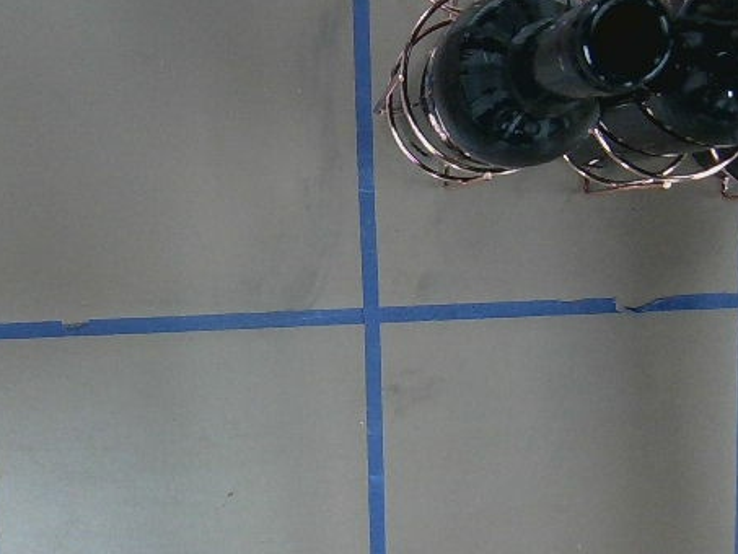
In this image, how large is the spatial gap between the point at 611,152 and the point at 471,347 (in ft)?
0.522

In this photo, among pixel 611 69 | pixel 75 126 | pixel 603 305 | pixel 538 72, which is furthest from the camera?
pixel 603 305

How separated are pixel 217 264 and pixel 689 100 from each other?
0.274 meters

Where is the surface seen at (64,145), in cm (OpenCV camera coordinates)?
(-18.3, -7.9, 44.8)

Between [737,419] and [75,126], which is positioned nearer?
[75,126]

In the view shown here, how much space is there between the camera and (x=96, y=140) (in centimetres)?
44.9

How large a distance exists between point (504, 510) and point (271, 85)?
303 mm

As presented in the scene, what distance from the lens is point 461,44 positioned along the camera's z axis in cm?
29.7

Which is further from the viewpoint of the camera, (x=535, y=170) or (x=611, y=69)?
(x=535, y=170)

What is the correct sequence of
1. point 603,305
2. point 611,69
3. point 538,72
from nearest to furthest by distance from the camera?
point 611,69 → point 538,72 → point 603,305

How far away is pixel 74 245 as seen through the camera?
0.451 m

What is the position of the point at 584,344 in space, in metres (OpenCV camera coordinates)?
(0.135, 0.043, 0.478)

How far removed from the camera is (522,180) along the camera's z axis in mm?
469

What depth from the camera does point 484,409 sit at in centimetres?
47.6

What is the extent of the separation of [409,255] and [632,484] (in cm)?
20.6

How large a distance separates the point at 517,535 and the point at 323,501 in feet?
0.415

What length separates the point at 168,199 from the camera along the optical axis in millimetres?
454

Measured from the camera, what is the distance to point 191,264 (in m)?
0.457

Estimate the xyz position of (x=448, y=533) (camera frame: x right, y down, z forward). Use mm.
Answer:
(51, 164, 478)

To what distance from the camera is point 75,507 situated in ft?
1.508

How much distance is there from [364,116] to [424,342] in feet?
0.472

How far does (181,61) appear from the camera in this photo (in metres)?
0.450

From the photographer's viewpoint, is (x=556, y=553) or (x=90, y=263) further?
(x=556, y=553)
